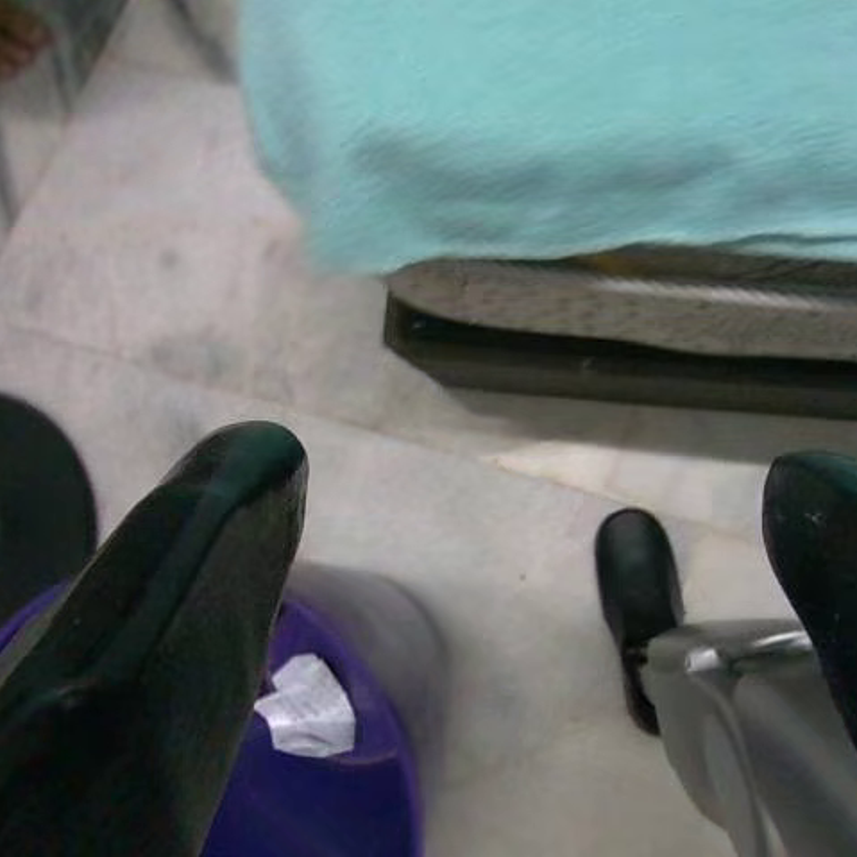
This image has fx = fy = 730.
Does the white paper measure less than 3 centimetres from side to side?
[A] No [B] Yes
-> A
